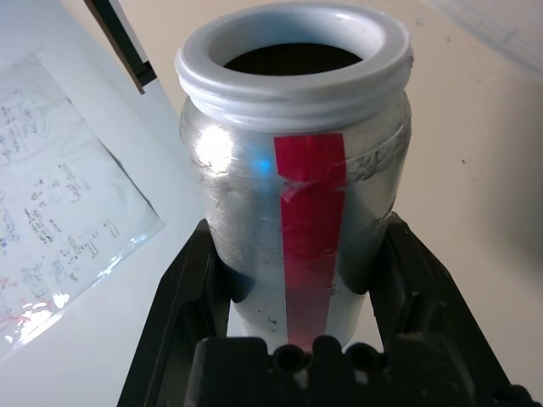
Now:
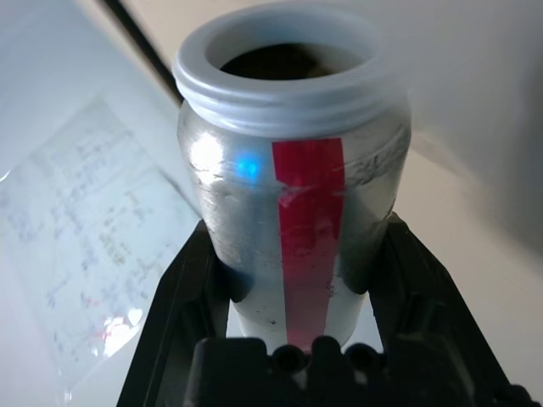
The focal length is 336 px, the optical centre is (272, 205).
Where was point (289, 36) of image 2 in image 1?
moved
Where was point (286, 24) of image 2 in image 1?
moved
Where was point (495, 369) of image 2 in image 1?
on the gripper
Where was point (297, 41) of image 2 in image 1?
moved
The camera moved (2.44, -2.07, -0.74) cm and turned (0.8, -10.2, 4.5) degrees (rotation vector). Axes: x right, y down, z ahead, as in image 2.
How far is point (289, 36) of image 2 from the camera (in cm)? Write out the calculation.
Same point in image 1: it moved, so can't triangulate
Depth ≈ 7.5 cm
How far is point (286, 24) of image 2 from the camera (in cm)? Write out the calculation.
Same point in image 1: it moved, so can't triangulate
Depth ≈ 7.3 cm
